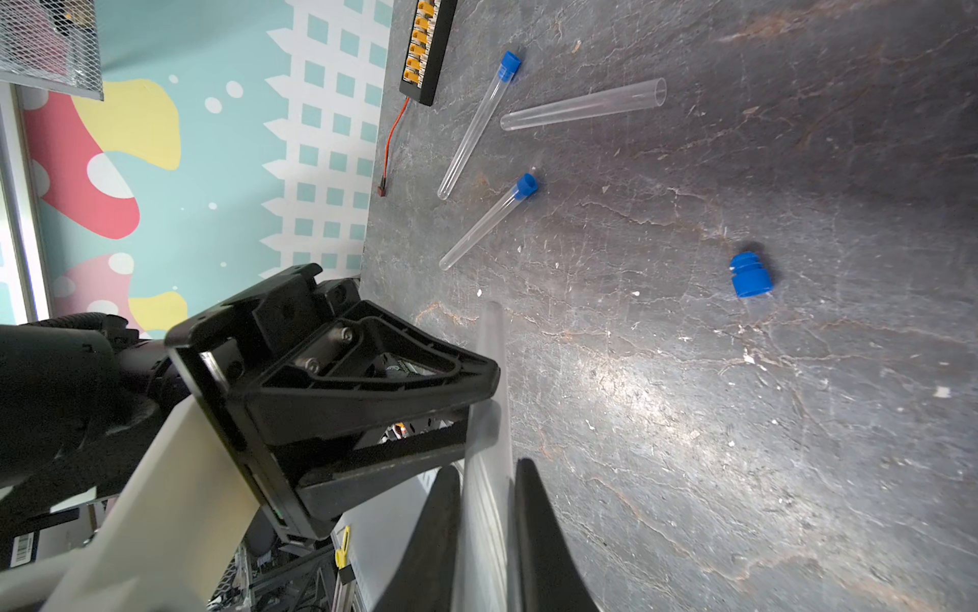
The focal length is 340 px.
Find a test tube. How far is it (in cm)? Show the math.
Pixel: (511, 62)
Endpoints: (442, 199), (514, 54)
Apparent size = sqrt((514 - 442)**2 + (199 - 54)**2) = 162 px
True size ~ 16.3 cm
Distance from the camera = focal length * true size / apparent size = 340 * 16.3 / 162 = 34.2 cm
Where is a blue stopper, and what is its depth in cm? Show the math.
Pixel: (752, 279)
Endpoints: (742, 253), (756, 295)
Apparent size = sqrt((756 - 742)**2 + (295 - 253)**2) = 44 px
True size ~ 2.2 cm
Distance from the camera = focal length * true size / apparent size = 340 * 2.2 / 44 = 17.0 cm
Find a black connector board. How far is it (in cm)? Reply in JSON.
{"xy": [423, 47], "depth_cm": 42.0}
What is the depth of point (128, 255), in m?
0.512
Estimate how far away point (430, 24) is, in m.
0.408
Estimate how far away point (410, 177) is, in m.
0.492
